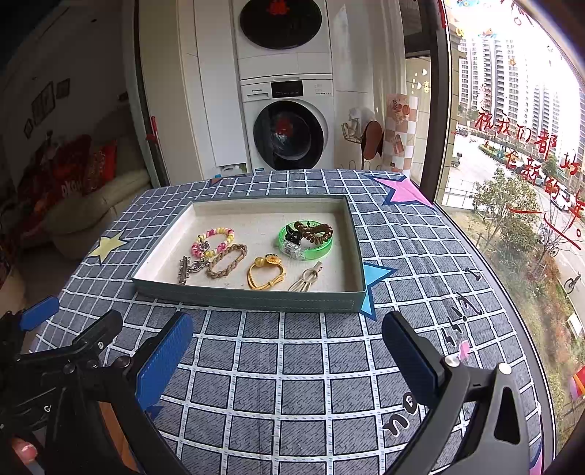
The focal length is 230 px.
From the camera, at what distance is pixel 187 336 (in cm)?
9.2

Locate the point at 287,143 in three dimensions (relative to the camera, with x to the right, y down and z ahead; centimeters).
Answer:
(1.0, -66.3, 129.2)

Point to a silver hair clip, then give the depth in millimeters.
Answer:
(184, 269), 290 millimeters

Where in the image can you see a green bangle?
(306,239)

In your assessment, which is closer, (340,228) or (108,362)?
(108,362)

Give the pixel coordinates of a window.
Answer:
[511,146]

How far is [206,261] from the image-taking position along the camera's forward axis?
0.984 feet

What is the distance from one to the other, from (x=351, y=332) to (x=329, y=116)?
1.414 meters

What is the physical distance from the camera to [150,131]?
3.346 ft

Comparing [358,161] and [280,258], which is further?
[358,161]

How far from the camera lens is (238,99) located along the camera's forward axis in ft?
3.913

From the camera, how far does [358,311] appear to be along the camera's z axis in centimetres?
22.6

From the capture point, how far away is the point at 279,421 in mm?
148

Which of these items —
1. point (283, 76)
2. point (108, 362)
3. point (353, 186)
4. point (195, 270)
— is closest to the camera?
point (108, 362)

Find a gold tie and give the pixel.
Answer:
[266, 272]

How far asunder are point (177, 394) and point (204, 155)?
1.390 m

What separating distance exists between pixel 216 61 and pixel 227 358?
1.584 metres

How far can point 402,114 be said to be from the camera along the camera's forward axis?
31.97 inches

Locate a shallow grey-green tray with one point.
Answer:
(256, 300)

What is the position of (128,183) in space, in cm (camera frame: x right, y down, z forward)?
(-91.9, -38.5, 103.8)

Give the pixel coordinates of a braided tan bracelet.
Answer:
[227, 261]

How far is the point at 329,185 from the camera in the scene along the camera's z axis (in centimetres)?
48.0

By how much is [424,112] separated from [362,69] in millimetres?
521
